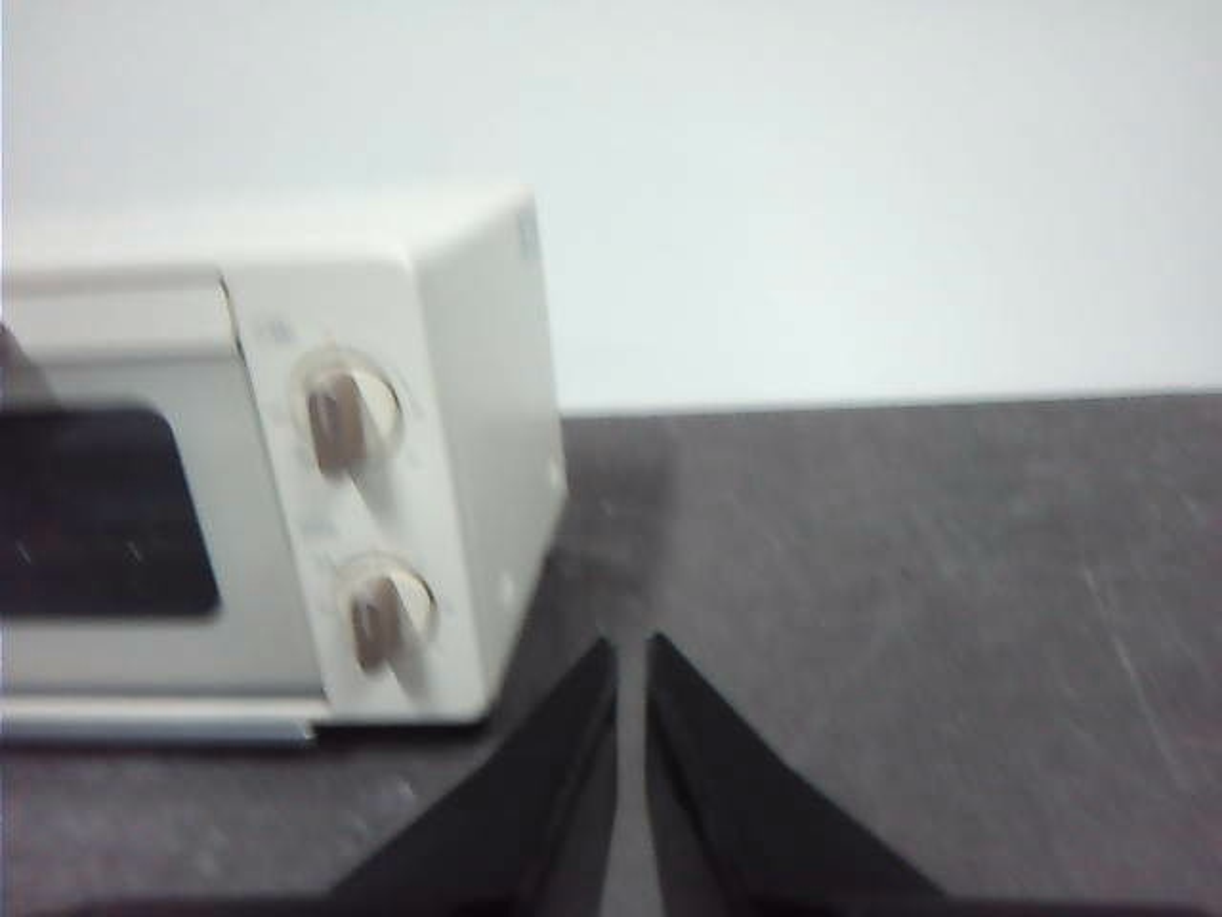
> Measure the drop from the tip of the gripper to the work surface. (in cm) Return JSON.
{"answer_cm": 16.6}
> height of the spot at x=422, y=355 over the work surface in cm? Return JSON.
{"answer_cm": 17.0}
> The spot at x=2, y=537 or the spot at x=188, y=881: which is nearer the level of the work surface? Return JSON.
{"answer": "spot at x=188, y=881"}
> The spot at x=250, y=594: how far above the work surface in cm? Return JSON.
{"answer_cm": 8.0}
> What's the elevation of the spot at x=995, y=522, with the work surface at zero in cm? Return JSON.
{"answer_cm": 0.0}
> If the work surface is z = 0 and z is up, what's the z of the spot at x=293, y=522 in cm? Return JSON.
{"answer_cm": 11.1}
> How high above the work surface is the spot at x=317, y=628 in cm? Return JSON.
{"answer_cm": 6.8}
